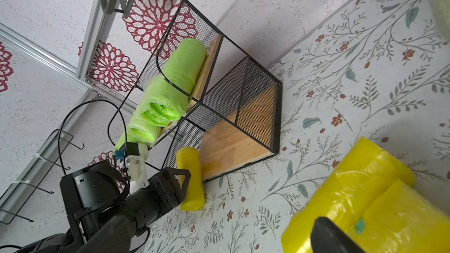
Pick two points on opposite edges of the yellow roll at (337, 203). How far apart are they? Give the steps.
Physical size: about 13.3 cm
Opposite edges: (283, 250), (392, 156)
Size in pixels = sqrt((392 - 283)^2 + (250 - 156)^2) = 144 px
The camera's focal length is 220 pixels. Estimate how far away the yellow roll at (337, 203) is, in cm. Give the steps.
Depth = focal length * physical size / size in pixels = 220 * 13.3 / 144 = 20.3 cm
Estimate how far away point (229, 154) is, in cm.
48.4
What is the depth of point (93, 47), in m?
0.671
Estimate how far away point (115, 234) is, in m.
0.086
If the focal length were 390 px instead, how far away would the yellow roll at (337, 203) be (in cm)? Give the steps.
Depth = focal length * physical size / size in pixels = 390 * 13.3 / 144 = 36.0 cm
